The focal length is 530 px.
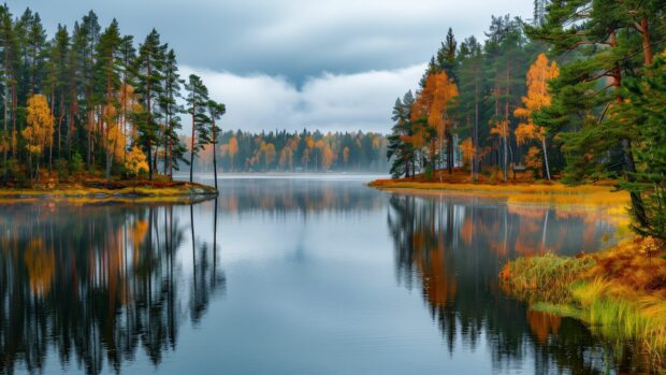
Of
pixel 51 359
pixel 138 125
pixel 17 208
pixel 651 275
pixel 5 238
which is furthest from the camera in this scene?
pixel 138 125

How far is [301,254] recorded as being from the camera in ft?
87.5

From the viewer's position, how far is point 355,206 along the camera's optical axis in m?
55.9

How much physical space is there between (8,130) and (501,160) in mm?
67498

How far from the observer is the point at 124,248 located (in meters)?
26.2

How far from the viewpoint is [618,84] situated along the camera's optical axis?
64.8 ft

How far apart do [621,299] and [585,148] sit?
6.87 metres

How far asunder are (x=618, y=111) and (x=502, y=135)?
185 feet

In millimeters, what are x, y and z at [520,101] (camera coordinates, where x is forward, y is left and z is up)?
(78625, -27989, 12832)

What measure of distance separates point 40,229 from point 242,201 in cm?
3283

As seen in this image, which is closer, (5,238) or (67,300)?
(67,300)

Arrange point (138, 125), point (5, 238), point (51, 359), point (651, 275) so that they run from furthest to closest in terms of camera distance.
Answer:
point (138, 125), point (5, 238), point (651, 275), point (51, 359)

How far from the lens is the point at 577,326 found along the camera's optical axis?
13.6 meters

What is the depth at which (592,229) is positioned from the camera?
31.5 metres

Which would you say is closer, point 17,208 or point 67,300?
point 67,300

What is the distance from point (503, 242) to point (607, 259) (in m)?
10.3

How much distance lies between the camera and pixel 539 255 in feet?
76.5

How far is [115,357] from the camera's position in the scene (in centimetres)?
1145

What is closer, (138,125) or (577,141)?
(577,141)

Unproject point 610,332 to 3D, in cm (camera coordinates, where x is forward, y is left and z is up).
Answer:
(1297, -684, -357)

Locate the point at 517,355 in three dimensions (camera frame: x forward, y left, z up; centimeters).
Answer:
(1162, -407, -370)

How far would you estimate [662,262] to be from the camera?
15445mm

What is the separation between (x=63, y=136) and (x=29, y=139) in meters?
11.2
